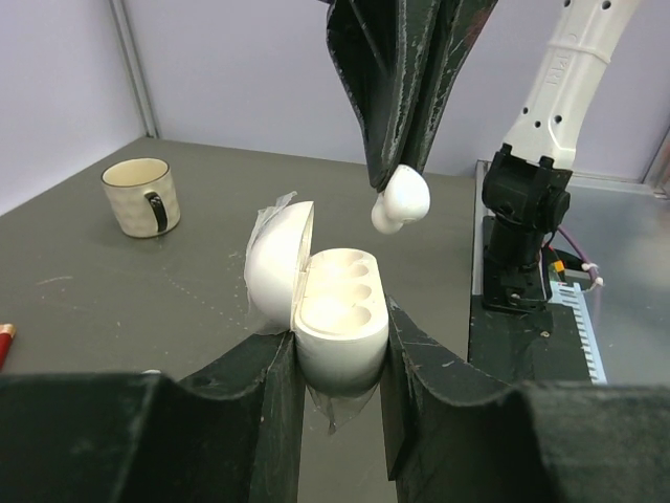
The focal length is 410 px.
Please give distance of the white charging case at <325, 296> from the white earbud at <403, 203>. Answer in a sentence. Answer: The segment joining the white charging case at <325, 296> and the white earbud at <403, 203> has a length of 4.5 centimeters.
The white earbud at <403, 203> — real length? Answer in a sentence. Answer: The length of the white earbud at <403, 203> is about 2.4 centimeters.
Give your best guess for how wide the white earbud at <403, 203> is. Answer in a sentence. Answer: Width-wise, the white earbud at <403, 203> comes in at 1.5 centimeters.
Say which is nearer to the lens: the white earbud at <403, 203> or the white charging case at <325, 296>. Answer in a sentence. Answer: Between the white earbud at <403, 203> and the white charging case at <325, 296>, the one more in the foreground is the white charging case.
